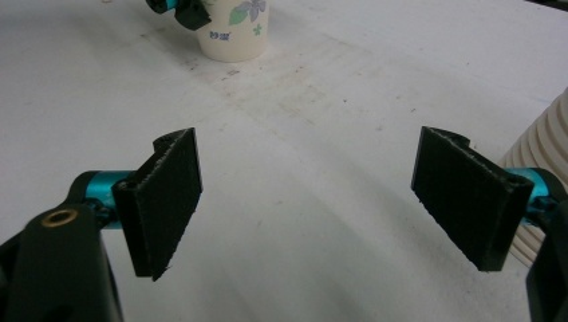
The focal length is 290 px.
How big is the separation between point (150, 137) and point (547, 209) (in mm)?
172

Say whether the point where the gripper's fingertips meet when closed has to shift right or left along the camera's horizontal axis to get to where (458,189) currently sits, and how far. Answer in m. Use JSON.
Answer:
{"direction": "right", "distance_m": 0.042}

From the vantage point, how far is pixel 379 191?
0.483 ft

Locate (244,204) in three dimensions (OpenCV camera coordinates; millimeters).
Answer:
(-18, 21, 140)

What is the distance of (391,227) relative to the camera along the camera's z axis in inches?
5.26

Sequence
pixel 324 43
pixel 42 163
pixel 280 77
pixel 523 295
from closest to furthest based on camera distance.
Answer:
pixel 523 295 → pixel 42 163 → pixel 280 77 → pixel 324 43

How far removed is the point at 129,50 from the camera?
231 millimetres

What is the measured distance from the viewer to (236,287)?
0.374 ft

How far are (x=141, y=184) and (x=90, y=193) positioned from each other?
0.020 meters

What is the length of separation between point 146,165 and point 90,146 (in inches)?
4.20

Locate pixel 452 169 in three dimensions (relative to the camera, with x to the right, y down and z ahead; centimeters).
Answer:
(5.1, 0.2, 8.7)

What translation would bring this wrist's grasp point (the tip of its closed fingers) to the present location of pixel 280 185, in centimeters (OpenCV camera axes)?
(-1.0, 0.4, 3.5)

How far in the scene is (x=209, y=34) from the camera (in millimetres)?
207

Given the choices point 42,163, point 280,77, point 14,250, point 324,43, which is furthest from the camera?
point 324,43

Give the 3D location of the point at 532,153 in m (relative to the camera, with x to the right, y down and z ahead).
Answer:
(0.100, -0.003, 0.115)

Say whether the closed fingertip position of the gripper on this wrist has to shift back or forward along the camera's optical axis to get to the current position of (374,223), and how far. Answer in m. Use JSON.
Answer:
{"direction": "forward", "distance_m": 0.022}

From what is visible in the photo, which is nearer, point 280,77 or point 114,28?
point 280,77

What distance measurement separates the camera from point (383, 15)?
0.290m

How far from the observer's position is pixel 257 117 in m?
0.182

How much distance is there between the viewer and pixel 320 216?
136 millimetres

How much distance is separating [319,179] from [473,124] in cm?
11.3

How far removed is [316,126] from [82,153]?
133 millimetres

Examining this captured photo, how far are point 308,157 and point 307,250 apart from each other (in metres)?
0.054

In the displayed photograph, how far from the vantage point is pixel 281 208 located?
0.139 metres

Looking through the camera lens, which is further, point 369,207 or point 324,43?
point 324,43

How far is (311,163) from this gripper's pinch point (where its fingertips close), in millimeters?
47
